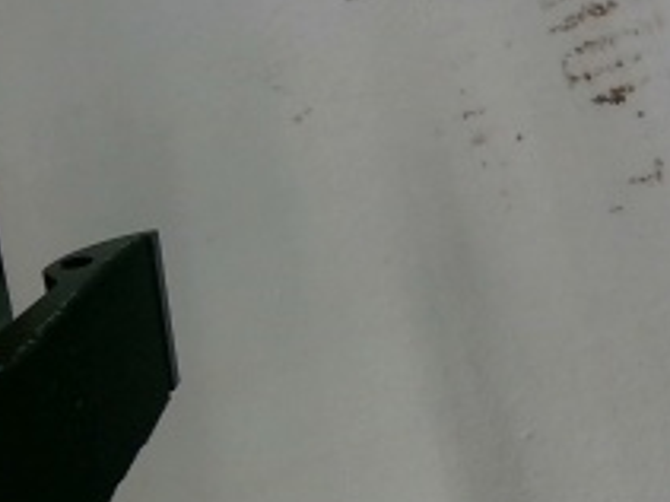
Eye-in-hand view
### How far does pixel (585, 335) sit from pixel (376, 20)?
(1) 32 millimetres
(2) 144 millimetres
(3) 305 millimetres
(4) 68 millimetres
2

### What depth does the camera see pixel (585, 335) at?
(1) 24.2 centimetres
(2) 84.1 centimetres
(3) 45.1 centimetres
1

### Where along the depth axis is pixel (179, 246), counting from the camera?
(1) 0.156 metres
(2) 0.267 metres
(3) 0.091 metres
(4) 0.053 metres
2

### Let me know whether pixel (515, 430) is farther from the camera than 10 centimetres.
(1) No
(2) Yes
2

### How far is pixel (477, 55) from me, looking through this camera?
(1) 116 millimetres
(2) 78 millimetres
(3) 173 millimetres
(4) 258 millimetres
4

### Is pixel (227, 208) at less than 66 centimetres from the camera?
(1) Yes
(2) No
1

